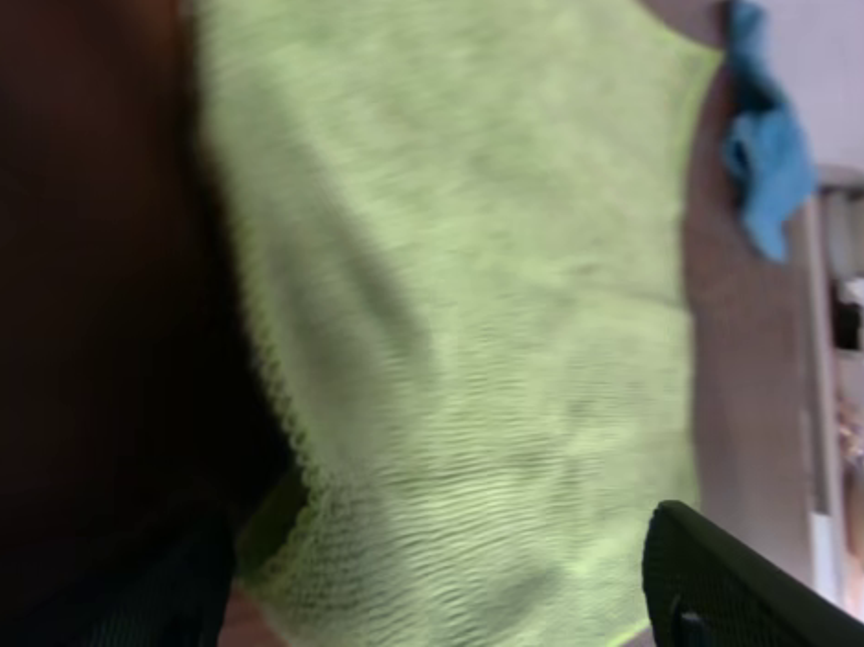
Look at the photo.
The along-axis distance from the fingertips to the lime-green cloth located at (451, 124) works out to 0.105 m.
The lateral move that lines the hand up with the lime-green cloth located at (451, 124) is 0.006 m to the right.
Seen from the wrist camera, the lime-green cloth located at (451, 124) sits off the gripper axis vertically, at 0.047 m up.
